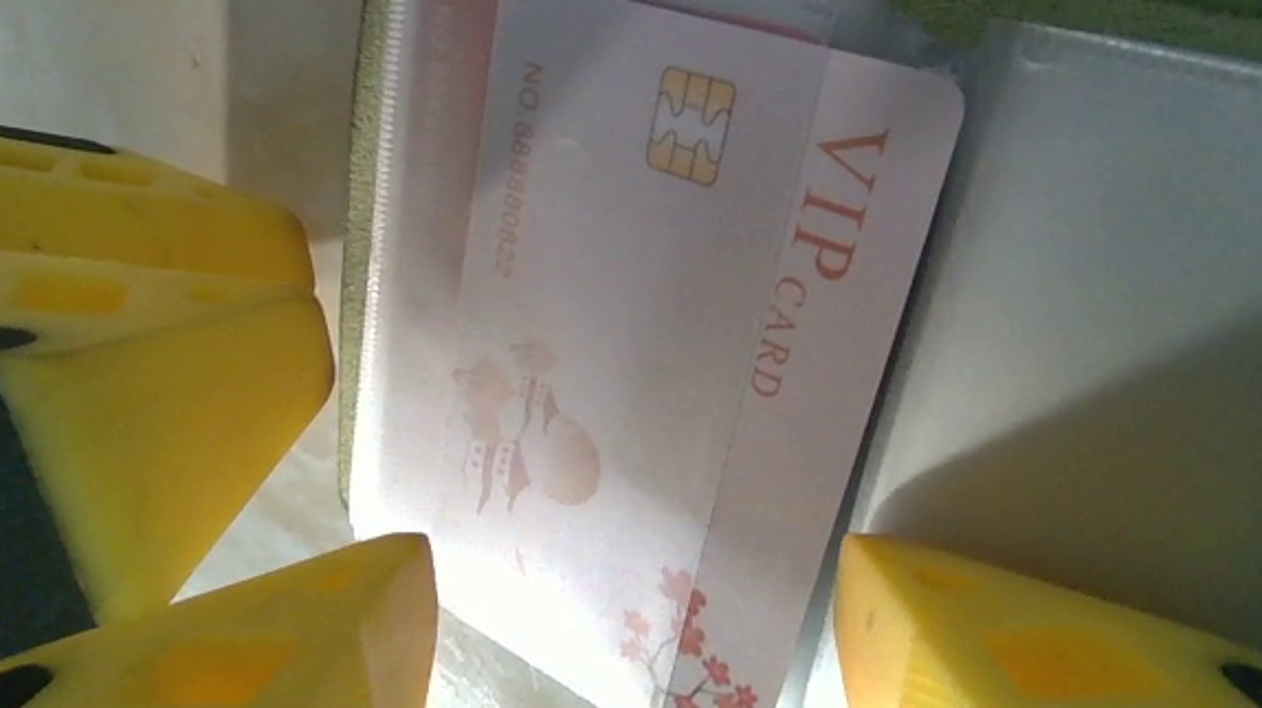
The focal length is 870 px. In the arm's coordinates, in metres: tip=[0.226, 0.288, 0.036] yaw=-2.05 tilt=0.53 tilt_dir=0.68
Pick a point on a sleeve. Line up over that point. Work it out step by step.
Sleeve: at (654, 377)
Going straight down, the gripper lands at: (682, 525)
Offset right in the image ≈ -0.004 m
Offset up in the image ≈ 0.018 m
Image right, in the arm's axes = (cos(yaw), sin(yaw)) = (cos(-2.05), sin(-2.05)) = (-0.461, -0.887)
Image up, in the arm's axes = (-sin(yaw), cos(yaw)) = (0.887, -0.461)
Move = offset right × image right + offset up × image up = -0.004 × (-0.461, -0.887) + 0.018 × (0.887, -0.461) = (0.018, -0.005) m
New position = tip + move = (0.226, 0.288) + (0.018, -0.005) = (0.244, 0.283) m
Distance to move = √(0.018² + (-0.005)²) = 0.019 m
Lined up before moving (within 0.02 m)? 0.019 < 0.02, so yes
